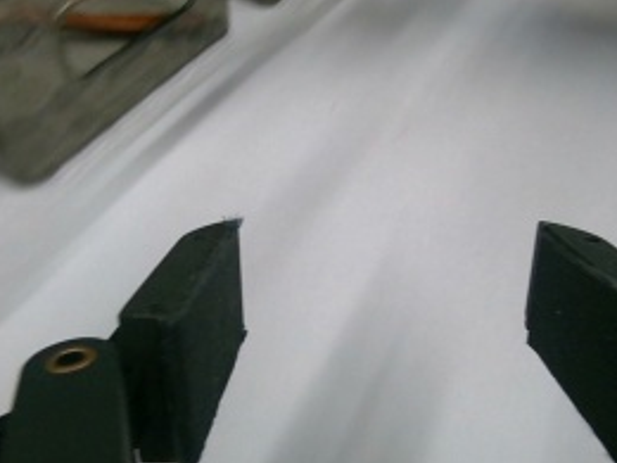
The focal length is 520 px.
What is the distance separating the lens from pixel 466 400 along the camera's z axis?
17.6 centimetres

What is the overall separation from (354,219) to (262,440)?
98 millimetres

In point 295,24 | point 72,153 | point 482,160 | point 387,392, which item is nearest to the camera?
point 387,392

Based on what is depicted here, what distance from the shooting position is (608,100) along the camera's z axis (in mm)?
292

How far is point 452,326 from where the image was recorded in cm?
19.4

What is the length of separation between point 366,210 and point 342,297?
4.6 centimetres

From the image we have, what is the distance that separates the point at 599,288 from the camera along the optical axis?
7.5 cm

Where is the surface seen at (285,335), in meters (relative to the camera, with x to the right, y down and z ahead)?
(-0.008, 0.038, 0.187)

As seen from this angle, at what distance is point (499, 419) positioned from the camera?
172 millimetres

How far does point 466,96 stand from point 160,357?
25.7 cm

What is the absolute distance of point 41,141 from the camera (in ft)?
0.690

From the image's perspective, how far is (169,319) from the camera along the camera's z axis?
0.227 feet

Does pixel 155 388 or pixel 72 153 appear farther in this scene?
pixel 72 153

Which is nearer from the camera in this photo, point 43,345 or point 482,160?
point 43,345

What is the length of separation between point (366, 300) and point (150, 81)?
15.0 cm

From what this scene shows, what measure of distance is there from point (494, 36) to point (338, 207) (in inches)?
7.38

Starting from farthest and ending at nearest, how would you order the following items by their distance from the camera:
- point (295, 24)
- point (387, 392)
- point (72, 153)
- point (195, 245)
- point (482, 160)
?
point (295, 24)
point (482, 160)
point (72, 153)
point (387, 392)
point (195, 245)

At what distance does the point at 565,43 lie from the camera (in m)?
0.328

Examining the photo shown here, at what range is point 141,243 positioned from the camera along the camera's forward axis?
0.208 m

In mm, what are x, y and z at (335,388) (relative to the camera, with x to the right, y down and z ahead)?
(10, 53, 176)

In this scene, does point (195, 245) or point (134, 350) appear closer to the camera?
point (134, 350)

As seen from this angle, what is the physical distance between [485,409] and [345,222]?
93mm

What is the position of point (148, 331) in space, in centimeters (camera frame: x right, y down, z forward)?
(-2.1, 1.3, 6.9)
